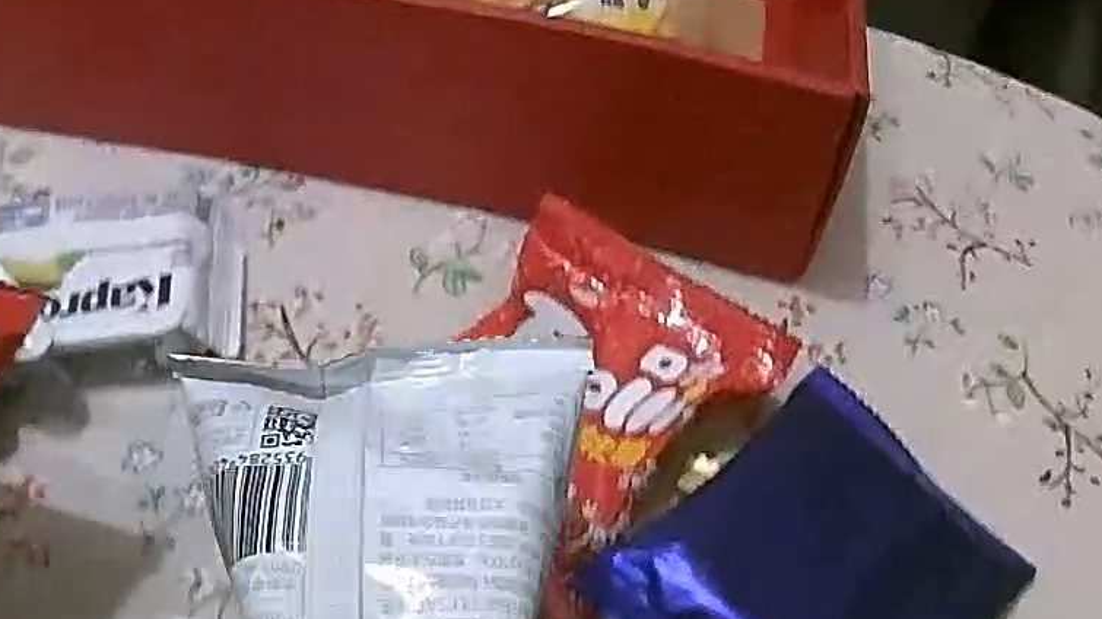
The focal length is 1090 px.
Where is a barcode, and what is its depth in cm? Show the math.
Position in the image: (257, 501)
Edges: (210, 515), (306, 507)
Apparent size = √((306 − 210)² + (515 − 507)²) = 96 px
True size ≈ 1.4 cm
Distance = focal length × true size / apparent size = 1090 × 1.4 / 96 = 15.9 cm
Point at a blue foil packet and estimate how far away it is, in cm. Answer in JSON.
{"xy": [818, 593], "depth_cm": 21.6}
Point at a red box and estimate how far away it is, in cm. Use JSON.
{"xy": [72, 27], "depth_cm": 30.4}
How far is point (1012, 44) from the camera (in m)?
0.625
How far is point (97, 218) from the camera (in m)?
0.293
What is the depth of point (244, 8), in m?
0.284
